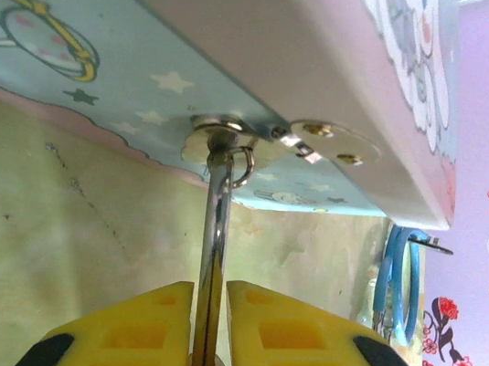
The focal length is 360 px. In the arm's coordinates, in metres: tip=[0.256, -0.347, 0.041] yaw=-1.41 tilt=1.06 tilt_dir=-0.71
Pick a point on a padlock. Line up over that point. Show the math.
Padlock: pixel (215, 219)
Spot straight below the gripper: (141, 263)
Error right in the picture ≈ -0.012 m (measured parallel to the ground, though from here the point appears right of the landing spot)
Error up in the picture ≈ 0.016 m
Picture right, in the arm's axes = (cos(yaw), sin(yaw)) = (cos(-1.41), sin(-1.41)) = (0.160, -0.987)
Picture up, in the arm's axes = (-sin(yaw), cos(yaw)) = (0.987, 0.160)
Move = error right × picture right + error up × picture up = -0.012 × (0.160, -0.987) + 0.016 × (0.987, 0.160) = (0.014, 0.014) m
Goal = tip + move = (0.256, -0.347) + (0.014, 0.014) = (0.270, -0.333) m
Distance to move = √(0.014² + 0.014²) = 0.01980 m
Already lined up (within 0.02 m)? 0.01980 < 0.02, so yes
